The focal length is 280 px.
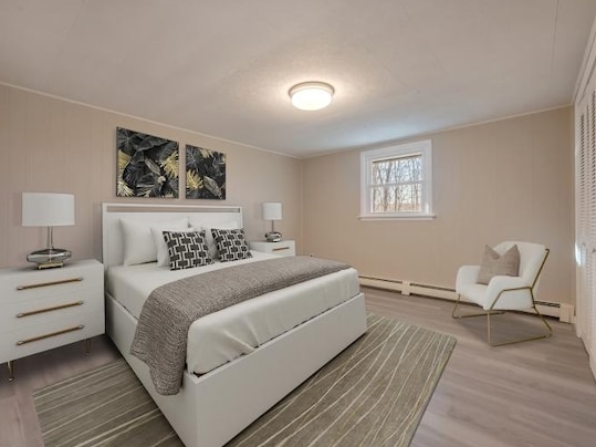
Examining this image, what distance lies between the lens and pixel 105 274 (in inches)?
105

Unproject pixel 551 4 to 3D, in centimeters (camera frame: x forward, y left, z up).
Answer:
(156, -138, 119)

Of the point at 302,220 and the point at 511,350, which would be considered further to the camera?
the point at 302,220

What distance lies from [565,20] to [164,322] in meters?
2.88

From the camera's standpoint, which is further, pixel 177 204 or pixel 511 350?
pixel 177 204

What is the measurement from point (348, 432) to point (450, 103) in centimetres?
299

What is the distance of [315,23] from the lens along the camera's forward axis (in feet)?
5.45

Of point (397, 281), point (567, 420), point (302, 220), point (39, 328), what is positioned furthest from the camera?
point (302, 220)

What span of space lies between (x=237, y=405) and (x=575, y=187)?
354 centimetres

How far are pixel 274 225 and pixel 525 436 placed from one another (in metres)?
3.89

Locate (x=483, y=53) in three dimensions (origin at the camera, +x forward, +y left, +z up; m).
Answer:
(2.00, -1.31, 1.19)

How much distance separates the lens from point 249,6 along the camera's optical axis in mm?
1511

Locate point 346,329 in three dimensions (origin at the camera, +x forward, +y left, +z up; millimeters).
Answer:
(2393, -410, -898)

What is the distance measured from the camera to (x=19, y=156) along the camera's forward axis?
242 cm

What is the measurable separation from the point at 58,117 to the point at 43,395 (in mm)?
2349

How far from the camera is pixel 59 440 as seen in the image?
4.70 ft

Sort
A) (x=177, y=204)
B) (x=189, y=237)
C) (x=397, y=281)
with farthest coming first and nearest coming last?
1. (x=397, y=281)
2. (x=177, y=204)
3. (x=189, y=237)

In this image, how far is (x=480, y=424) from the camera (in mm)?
1579

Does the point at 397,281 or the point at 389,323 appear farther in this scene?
the point at 397,281

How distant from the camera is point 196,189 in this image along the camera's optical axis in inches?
145

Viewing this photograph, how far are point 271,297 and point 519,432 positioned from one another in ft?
4.99

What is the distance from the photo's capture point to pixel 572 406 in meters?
1.71

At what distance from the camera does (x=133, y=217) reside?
3.01 m
